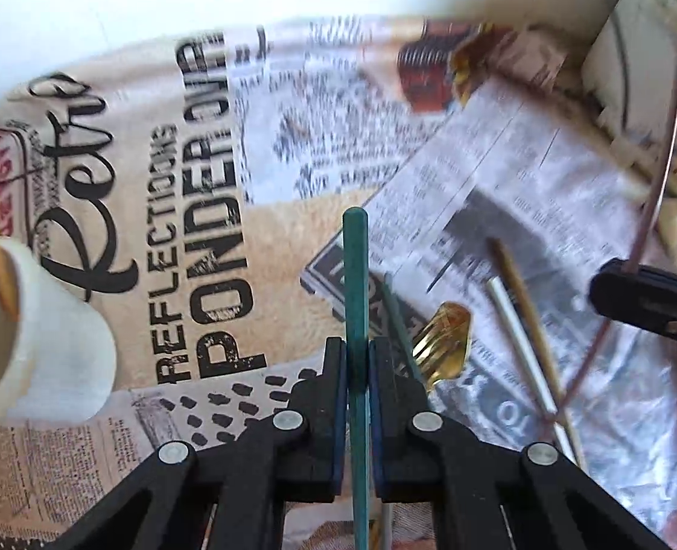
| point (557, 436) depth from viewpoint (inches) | 7.8 |
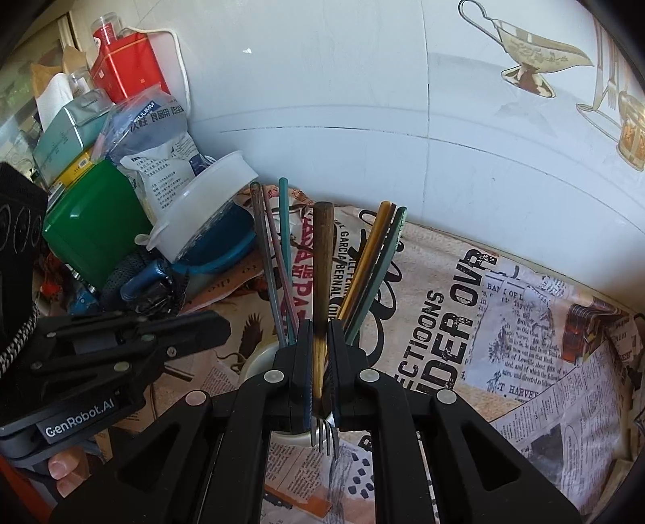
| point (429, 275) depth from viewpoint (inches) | 12.3 |
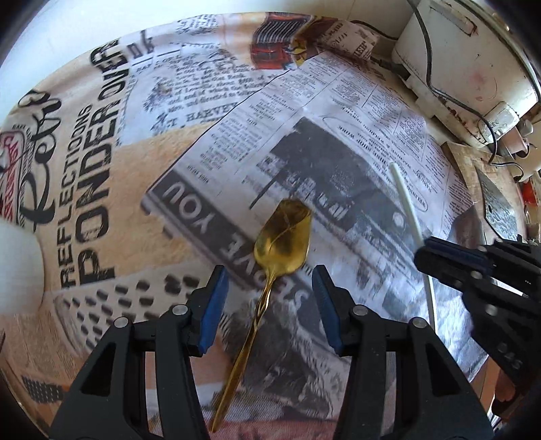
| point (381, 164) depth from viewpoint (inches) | 6.5 |
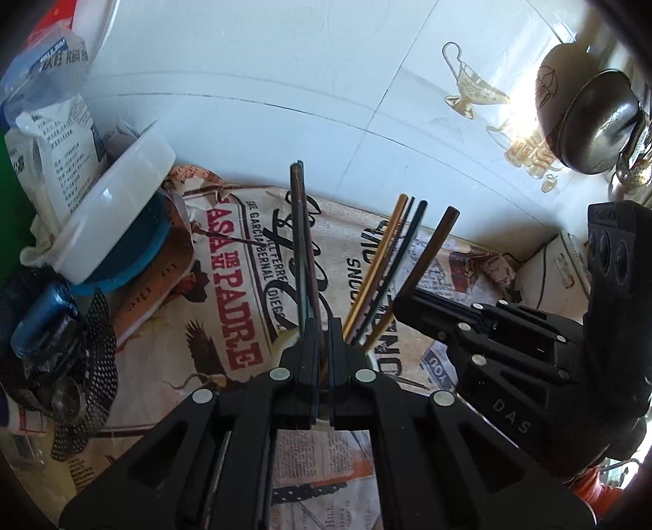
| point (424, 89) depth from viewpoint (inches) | 8.8 |
